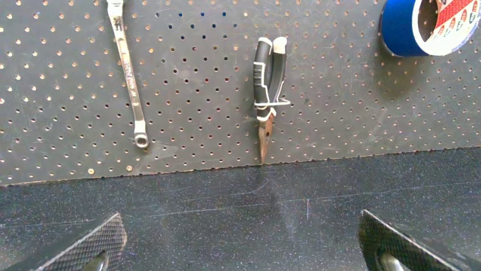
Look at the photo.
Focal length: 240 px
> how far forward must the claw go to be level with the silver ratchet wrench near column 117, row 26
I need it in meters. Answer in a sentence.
In the pointing direction, the distance still to close between the jaws and the silver ratchet wrench near column 117, row 26 is 0.210 m.
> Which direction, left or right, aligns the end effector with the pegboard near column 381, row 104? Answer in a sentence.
With respect to the fingers, the pegboard near column 381, row 104 is located on the right.
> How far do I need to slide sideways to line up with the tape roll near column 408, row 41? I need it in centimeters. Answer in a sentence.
Lining my fingers up with the tape roll near column 408, row 41 takes a sideways move of 19.3 cm to the right.
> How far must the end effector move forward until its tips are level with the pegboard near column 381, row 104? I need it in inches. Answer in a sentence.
The along-axis distance from the fingertips to the pegboard near column 381, row 104 works out to 11.3 in.
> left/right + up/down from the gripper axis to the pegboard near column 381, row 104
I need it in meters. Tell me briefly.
It's 0.199 m to the right and 0.045 m down.
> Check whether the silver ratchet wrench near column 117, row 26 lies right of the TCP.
No.
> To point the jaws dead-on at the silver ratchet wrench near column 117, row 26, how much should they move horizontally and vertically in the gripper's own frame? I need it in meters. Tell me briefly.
You'd move 0.143 m to the left and 0.063 m up.
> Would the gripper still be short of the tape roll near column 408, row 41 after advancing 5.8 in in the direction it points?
Yes.
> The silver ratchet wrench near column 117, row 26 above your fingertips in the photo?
Yes.
